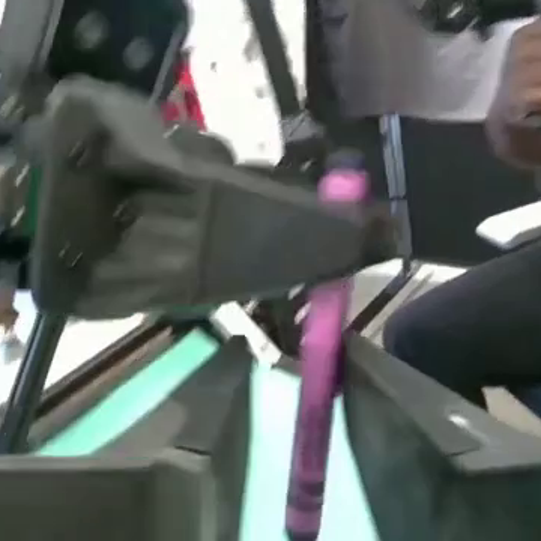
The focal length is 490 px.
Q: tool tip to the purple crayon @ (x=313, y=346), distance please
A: 0.006 meters
